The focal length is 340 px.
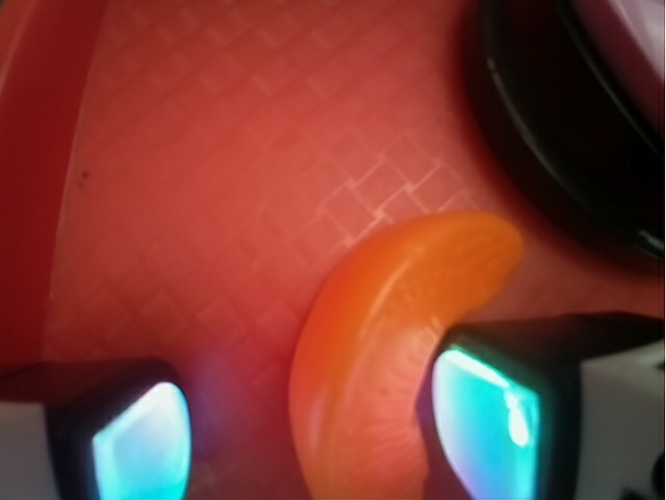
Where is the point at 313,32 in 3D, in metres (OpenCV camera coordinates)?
(-0.001, -0.062, 0.093)

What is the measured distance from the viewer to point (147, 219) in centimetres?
8.5

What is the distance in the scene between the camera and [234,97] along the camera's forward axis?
0.296 ft

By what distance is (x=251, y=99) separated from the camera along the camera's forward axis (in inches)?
3.55

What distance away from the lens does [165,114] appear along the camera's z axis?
8.9 cm

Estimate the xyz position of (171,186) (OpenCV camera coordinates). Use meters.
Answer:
(-0.037, -0.017, 0.087)

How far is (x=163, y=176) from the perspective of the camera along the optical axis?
8.7 centimetres

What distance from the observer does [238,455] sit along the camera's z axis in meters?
0.075

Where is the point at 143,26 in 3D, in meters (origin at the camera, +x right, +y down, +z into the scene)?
(-0.049, -0.064, 0.091)

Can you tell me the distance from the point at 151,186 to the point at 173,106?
23mm

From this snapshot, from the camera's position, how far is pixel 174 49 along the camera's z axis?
9.1 cm

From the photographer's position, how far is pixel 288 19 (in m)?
0.093

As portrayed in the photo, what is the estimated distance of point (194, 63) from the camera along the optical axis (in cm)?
9.1
